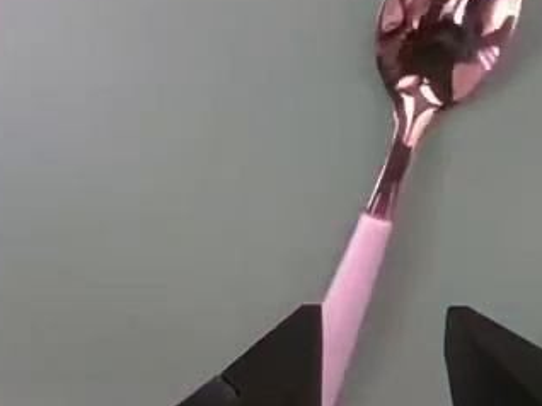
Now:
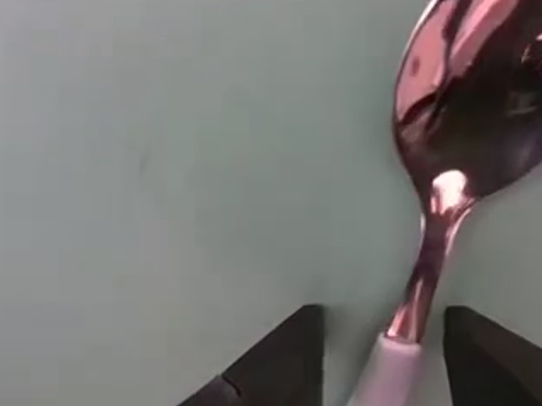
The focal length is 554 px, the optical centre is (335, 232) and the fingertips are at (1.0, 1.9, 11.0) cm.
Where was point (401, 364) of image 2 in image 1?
[378, 235]
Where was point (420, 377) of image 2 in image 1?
[393, 248]
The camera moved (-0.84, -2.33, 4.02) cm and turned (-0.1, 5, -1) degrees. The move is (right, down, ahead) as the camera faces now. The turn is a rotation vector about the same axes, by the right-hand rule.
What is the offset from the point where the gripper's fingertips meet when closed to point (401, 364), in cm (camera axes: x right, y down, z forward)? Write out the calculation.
Same point in image 1: (378, 235)
Lens distortion: small
Without the rotation = (378, 235) rotated by (0.1, -5, 1) degrees = (330, 234)
Shift in y = 234 - 364 = -130 px
Pixels from centre = 234 - 232 = 2 px
Depth = (focal length * move down - pixels from centre * move ahead) / shift = (554 * (-2.33) - 2 * 4.02) / (-130) = (-1290.82 - 8.04) / (-130) = -1298.86 / (-130) = 10.0 cm
Right of the camera = (x - centre x) * depth / focal length = (401 - 335) * 10.0 / 554 = 1.2 cm
Down from the camera = (y - centre y) * depth / focal length = (364 - 232) * 10.0 / 554 = 2.4 cm
Offset = (right, down, depth) - fingertips = (1.2, 2.4, 10.0) - (1.0, 1.9, 11.0) = (0.2, 0.5, -1.0) cm
Would closing now pinch that exact spot? yes
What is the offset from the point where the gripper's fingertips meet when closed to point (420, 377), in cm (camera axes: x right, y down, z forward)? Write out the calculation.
Same point in image 1: (393, 248)
Lens distortion: small
Without the rotation = (393, 248) rotated by (0.1, -5, 1) degrees = (344, 248)
Shift in y = 248 - 377 = -129 px
Pixels from centre = 248 - 232 = 16 px
Depth = (focal length * move down - pixels from centre * move ahead) / shift = (554 * (-2.33) - 16 * 4.02) / (-129) = (-1290.82 - 64.32) / (-129) = -1355.14 / (-129) = 10.5 cm
Right of the camera = (x - centre x) * depth / focal length = (420 - 335) * 10.5 / 554 = 1.6 cm
Down from the camera = (y - centre y) * depth / focal length = (377 - 232) * 10.5 / 554 = 2.7 cm
Offset = (right, down, depth) - fingertips = (1.6, 2.7, 10.5) - (1.0, 1.9, 11.0) = (0.6, 0.8, -0.5) cm
Would closing now pinch that exact spot? yes
